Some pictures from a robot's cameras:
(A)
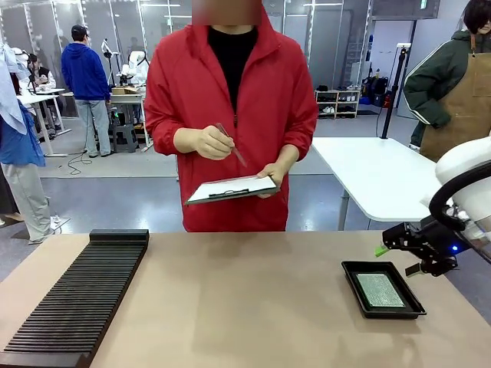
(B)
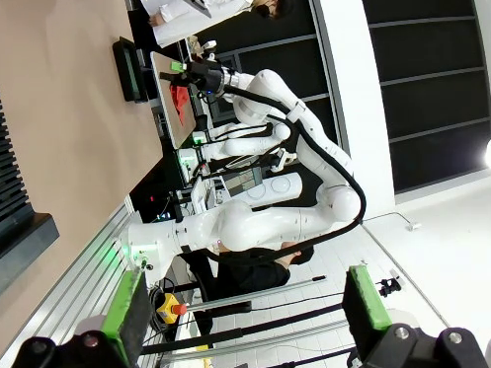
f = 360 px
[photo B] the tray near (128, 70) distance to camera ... 87.4 cm
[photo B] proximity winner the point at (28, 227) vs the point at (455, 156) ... the point at (28, 227)
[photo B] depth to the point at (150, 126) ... 109.6 cm
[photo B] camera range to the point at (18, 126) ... 39.7 cm
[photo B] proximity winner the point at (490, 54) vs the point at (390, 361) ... the point at (390, 361)
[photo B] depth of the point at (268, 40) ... 446.8 cm
